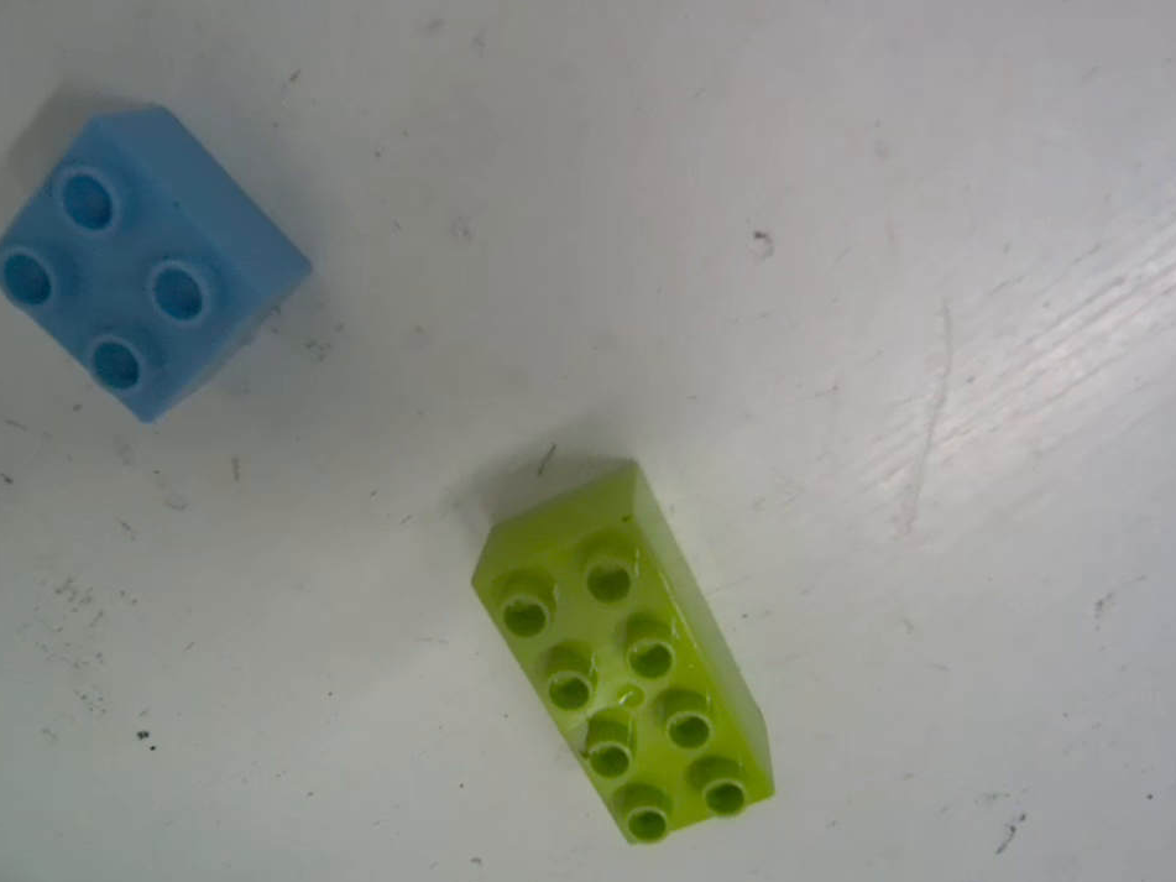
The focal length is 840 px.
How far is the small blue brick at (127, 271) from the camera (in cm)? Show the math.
Real size ≈ 3.5 cm
Opposite edges: (59, 343), (224, 171)
Apparent size = sqrt((224 - 59)^2 + (343 - 171)^2) = 238 px
Depth = focal length * real size / apparent size = 840 * 3.5 / 238 = 12.4 cm
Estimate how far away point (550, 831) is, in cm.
19.2
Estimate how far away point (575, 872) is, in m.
0.197
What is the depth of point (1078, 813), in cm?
18.3
